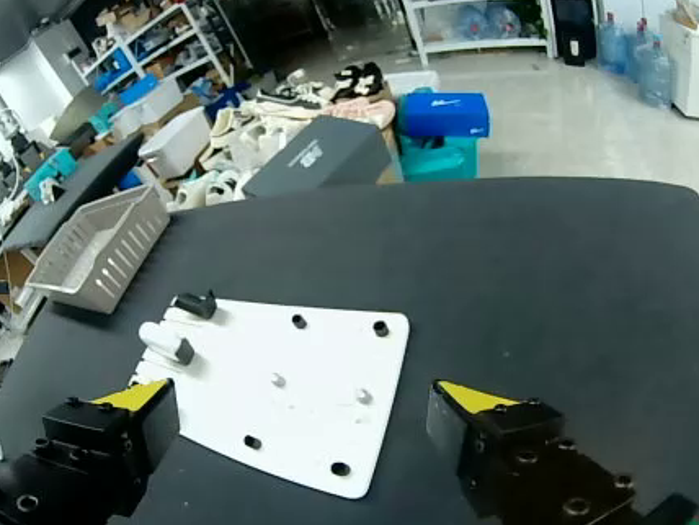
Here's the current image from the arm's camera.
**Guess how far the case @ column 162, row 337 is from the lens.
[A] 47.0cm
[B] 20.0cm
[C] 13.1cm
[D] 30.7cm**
[D]

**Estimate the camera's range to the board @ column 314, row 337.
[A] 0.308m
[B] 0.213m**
[A]

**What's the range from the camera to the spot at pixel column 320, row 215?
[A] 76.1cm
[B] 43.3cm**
[B]

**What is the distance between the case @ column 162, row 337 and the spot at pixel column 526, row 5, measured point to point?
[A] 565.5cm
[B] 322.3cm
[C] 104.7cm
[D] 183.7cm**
[B]

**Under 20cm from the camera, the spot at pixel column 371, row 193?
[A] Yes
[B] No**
[B]

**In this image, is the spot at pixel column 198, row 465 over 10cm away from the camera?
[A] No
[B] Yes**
[B]

